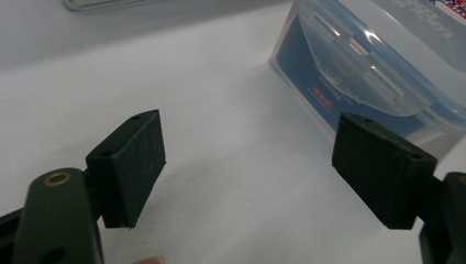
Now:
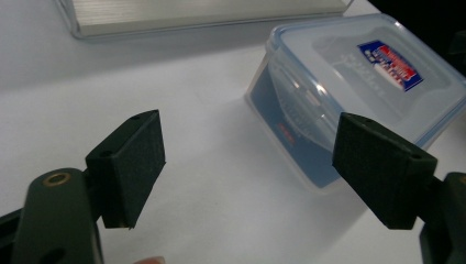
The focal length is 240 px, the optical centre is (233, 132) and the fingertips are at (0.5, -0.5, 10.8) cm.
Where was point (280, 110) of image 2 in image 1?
[315, 69]
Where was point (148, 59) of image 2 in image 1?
[152, 28]
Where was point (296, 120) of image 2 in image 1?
[335, 79]
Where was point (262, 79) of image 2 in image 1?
[290, 34]
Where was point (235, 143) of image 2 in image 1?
[260, 114]
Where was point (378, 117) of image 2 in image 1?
[448, 63]
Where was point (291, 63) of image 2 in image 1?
[330, 6]
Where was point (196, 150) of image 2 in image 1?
[211, 125]
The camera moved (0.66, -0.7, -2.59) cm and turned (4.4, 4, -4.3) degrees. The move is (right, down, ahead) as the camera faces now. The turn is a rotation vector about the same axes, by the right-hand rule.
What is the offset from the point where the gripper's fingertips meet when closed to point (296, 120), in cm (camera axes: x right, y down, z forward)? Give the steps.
Same point in image 1: (335, 79)
Lens distortion: small
With the camera's turn undone = (335, 79) rotated by (-4.4, -4, 4.3) degrees = (317, 106)
Disparity in x = 317 - 296 = 21 px
Pixels from centre = 317 - 233 = 84 px
Depth = (focal length * move right - pixels from centre * move ahead) / disparity = (240 * 0.66 - 84 * (-2.59)) / 21 = (158.4 - (-217.56)) / 21 = 375.96 / 21 = 17.9 cm
Right of the camera = (x - centre x) * depth / focal length = (296 - 233) * 17.9 / 240 = 4.7 cm
Down from the camera = (y - centre y) * depth / focal length = (120 - 132) * 17.9 / 240 = -0.9 cm
Offset = (right, down, depth) - fingertips = (4.7, -0.9, 17.9) - (0.5, -0.5, 10.8) = (4.2, -0.4, 7.1) cm
Between the fingers? no
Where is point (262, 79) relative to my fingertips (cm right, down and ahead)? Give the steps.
Same point in image 1: (290, 34)
Lens distortion: small
With the camera's turn undone = (290, 34) rotated by (-4.4, -4, 4.3) degrees = (277, 60)
Disparity in y = 60 - 79 = -19 px
Pixels from centre = 60 - 132 = -72 px
Depth = (focal length * move down - pixels from centre * move ahead) / disparity = (240 * (-0.7) - (-72) * (-2.59)) / (-19) = (-168 - 186.48) / (-19) = -354.48 / (-19) = 18.7 cm
Right of the camera = (x - centre x) * depth / focal length = (262 - 233) * 18.7 / 240 = 2.3 cm
Down from the camera = (y - centre y) * depth / focal length = (79 - 132) * 18.7 / 240 = -4.1 cm
Offset = (right, down, depth) - fingertips = (2.3, -4.1, 18.7) - (0.5, -0.5, 10.8) = (1.8, -3.6, 7.9) cm
Between the fingers? no
